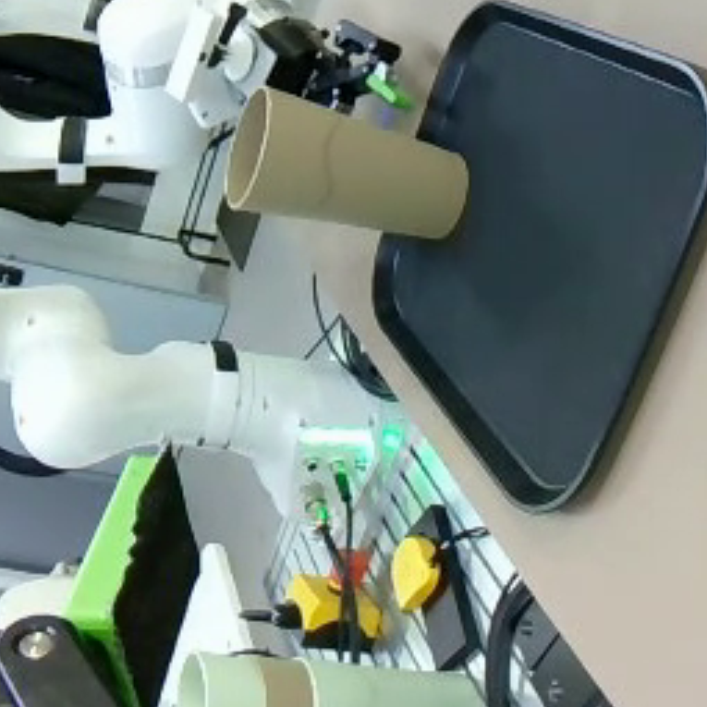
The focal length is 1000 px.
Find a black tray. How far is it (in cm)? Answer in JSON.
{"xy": [528, 320], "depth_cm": 61.2}
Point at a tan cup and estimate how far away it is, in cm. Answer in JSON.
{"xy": [311, 162], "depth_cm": 65.0}
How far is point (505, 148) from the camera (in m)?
0.68
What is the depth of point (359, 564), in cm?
101.0
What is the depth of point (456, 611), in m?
0.85
